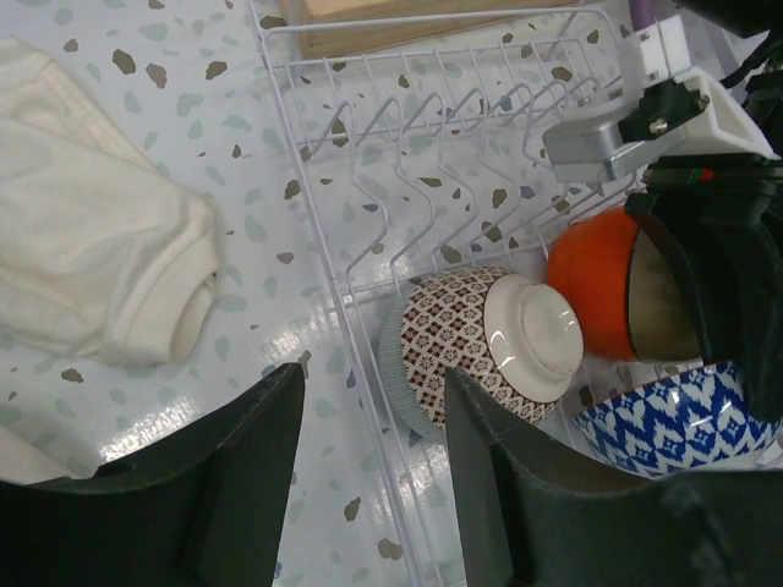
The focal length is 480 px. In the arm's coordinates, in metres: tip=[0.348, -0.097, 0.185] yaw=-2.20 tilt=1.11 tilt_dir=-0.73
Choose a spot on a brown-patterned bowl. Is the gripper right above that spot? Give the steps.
Brown-patterned bowl: at (491, 323)
Going straight down, the gripper lands at: (327, 400)
Offset right in the picture ≈ 0.075 m
Offset up in the picture ≈ 0.036 m
Picture right, in the arm's axes = (cos(yaw), sin(yaw)) = (cos(-2.20), sin(-2.20)) = (-0.589, -0.808)
Picture up, in the arm's axes = (-sin(yaw), cos(yaw)) = (0.808, -0.589)
Move = offset right × picture right + offset up × picture up = 0.075 × (-0.589, -0.808) + 0.036 × (0.808, -0.589) = (-0.015, -0.082) m
New position = tip + move = (0.348, -0.097) + (-0.015, -0.082) = (0.333, -0.179) m
Distance to move = √((-0.015)² + (-0.082)²) = 0.083 m
Lined up (within 0.02 m)? 0.083 ≥ 0.02, so no
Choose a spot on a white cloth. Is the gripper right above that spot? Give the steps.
White cloth: at (110, 257)
Going straight down, the gripper lands at: (327, 400)
Offset right in the picture ≈ -0.130 m
Offset up in the picture ≈ 0.077 m
Picture right, in the arm's axes = (cos(yaw), sin(yaw)) = (cos(-2.20), sin(-2.20)) = (-0.589, -0.808)
Picture up, in the arm's axes = (-sin(yaw), cos(yaw)) = (0.808, -0.589)
Move = offset right × picture right + offset up × picture up = -0.130 × (-0.589, -0.808) + 0.077 × (0.808, -0.589) = (0.139, 0.060) m
New position = tip + move = (0.348, -0.097) + (0.139, 0.060) = (0.487, -0.037) m
Distance to move = √(0.139² + 0.060²) = 0.151 m
Lined up (within 0.02 m)? 0.151 ≥ 0.02, so no
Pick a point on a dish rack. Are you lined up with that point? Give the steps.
Dish rack: at (422, 165)
Going straight down, the gripper lands at: (327, 400)
Offset right in the picture ≈ 0.066 m
Offset up in the picture ≈ 0.181 m
Picture right, in the arm's axes = (cos(yaw), sin(yaw)) = (cos(-2.20), sin(-2.20)) = (-0.589, -0.808)
Picture up, in the arm's axes = (-sin(yaw), cos(yaw)) = (0.808, -0.589)
Move = offset right × picture right + offset up × picture up = 0.066 × (-0.589, -0.808) + 0.181 × (0.808, -0.589) = (0.107, -0.160) m
New position = tip + move = (0.348, -0.097) + (0.107, -0.160) = (0.455, -0.257) m
Distance to move = √(0.107² + (-0.160)²) = 0.192 m
Lined up (within 0.02 m)? 0.192 ≥ 0.02, so no
